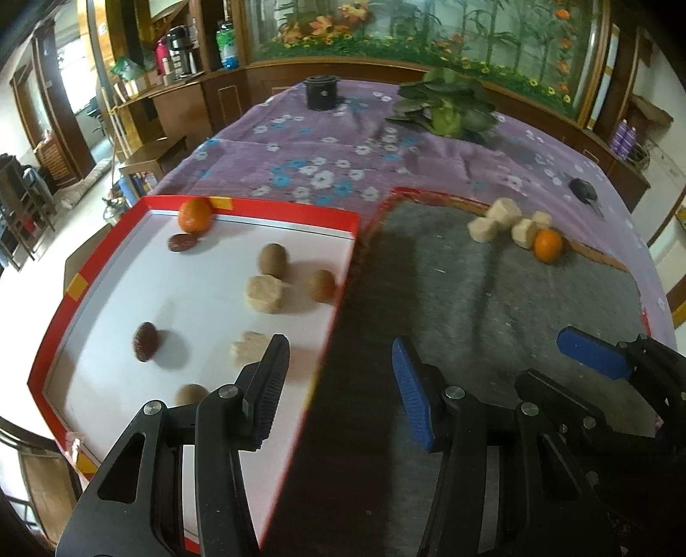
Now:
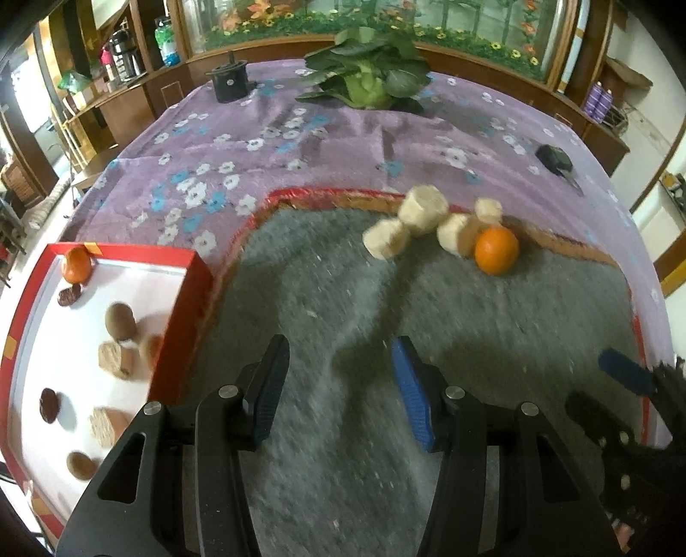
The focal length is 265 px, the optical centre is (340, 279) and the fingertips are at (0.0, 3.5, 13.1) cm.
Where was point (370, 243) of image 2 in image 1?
[474, 231]
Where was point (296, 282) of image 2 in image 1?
[426, 250]
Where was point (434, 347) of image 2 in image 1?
[516, 302]
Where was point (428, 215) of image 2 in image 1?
[510, 216]
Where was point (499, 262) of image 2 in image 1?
[551, 253]
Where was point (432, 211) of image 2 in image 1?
[512, 214]
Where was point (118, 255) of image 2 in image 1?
[256, 211]
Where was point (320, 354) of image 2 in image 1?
[449, 297]
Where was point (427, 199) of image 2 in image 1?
[508, 206]
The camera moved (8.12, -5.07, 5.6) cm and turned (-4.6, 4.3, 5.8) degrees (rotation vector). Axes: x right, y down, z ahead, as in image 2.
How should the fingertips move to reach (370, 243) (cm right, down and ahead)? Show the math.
Match in image 1: (474, 231)
Lens distortion: too large to triangulate
Depth by eye ≈ 16.1 cm
Right of the camera = (x − centre x) × depth ÷ focal length = (370 − 340) × 16.1 ÷ 265 = 1.8 cm
Down from the camera = (y − centre y) × depth ÷ focal length = (243 − 279) × 16.1 ÷ 265 = -2.2 cm
Offset = (right, down, depth) − fingertips = (1.8, -2.2, 16.1) − (0.0, 3.5, 13.1) = (1.8, -5.7, 3.0) cm
Would the fingertips close on that exact spot? no
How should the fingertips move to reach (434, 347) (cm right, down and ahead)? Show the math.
Match in image 1: (516, 302)
Lens distortion: large, but it mostly cancels out here
Without the rotation = (516, 302) rotated by (4.6, -4.3, -5.8) degrees = (489, 264)
Shift in y = 264 − 347 = -83 px
Pixels from centre = 264 − 279 = -15 px
Depth = (focal length × move down − pixels from centre × move ahead) ÷ shift = (265 × (-5.07) − (-15) × 5.6) ÷ (-83) = (-1343.55 − (-84)) ÷ (-83) = -1259.55 ÷ (-83) = 15.2 cm
Right of the camera ≈ 5.9 cm
Down from the camera ≈ 4.2 cm
Offset = (right, down, depth) − fingertips = (5.9, 4.2, 15.2) − (0.0, 3.5, 13.1) = (5.9, 0.7, 2.1) cm
Would the fingertips close on that exact spot? no
